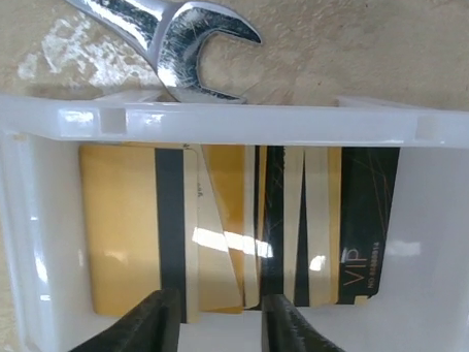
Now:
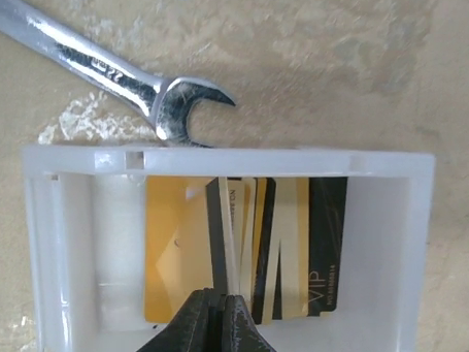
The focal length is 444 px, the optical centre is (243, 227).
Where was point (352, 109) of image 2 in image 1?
[420, 28]
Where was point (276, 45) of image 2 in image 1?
out of view
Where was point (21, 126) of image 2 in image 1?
out of view
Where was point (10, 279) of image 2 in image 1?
out of view
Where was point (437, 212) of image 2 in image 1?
out of view
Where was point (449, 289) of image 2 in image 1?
out of view
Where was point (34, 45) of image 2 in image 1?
out of view
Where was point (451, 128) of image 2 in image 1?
out of view
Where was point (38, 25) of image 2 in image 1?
out of view
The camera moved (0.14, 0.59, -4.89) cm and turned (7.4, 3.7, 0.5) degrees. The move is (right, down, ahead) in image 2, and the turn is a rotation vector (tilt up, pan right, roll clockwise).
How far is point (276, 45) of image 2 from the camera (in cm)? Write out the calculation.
Match in image 1: out of view, so can't triangulate
Depth ~ 24.4 cm
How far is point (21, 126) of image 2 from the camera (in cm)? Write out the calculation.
Match in image 1: out of view, so can't triangulate
Depth ~ 23.3 cm
